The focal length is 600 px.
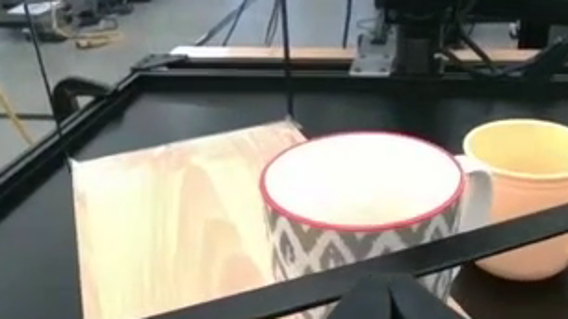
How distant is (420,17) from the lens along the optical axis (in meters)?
0.725

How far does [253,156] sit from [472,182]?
0.265m

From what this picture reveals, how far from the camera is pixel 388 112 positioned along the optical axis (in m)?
0.697

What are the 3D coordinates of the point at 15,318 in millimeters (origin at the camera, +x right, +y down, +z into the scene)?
(-186, 111, 426)

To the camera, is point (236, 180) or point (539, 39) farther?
point (539, 39)

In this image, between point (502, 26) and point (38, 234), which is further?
point (502, 26)

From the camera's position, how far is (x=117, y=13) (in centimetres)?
484.2

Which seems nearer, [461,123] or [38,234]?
[38,234]

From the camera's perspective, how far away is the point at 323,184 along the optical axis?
0.806ft

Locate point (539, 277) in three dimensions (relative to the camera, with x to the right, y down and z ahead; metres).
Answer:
(0.174, 0.080, 0.392)

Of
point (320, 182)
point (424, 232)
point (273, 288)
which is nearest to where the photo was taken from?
point (273, 288)

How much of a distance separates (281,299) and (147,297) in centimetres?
23.2

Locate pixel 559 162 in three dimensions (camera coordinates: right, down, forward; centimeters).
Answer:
(19.0, 0.2, 40.0)

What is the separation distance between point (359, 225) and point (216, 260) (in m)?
0.184

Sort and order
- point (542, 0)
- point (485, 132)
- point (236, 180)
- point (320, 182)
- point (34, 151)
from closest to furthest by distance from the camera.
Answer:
point (320, 182) → point (485, 132) → point (236, 180) → point (34, 151) → point (542, 0)

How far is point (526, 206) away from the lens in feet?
1.186

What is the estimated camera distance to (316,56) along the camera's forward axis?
0.849 m

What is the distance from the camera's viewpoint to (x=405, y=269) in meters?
0.145

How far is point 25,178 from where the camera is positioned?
613 millimetres

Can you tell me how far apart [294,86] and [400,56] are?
140mm

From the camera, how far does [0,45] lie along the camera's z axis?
4.332 meters

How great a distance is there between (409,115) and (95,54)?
357.8 cm

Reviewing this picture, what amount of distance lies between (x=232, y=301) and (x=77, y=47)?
425.8 centimetres
